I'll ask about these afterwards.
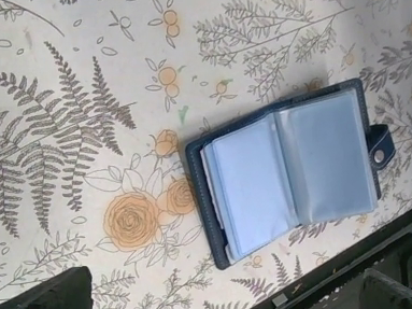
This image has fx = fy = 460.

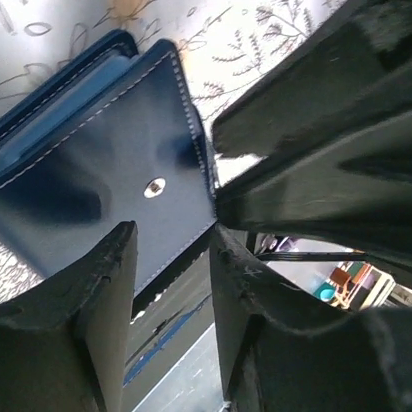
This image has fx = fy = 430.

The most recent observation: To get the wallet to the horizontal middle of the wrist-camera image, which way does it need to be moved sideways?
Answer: right
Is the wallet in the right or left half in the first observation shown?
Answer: right
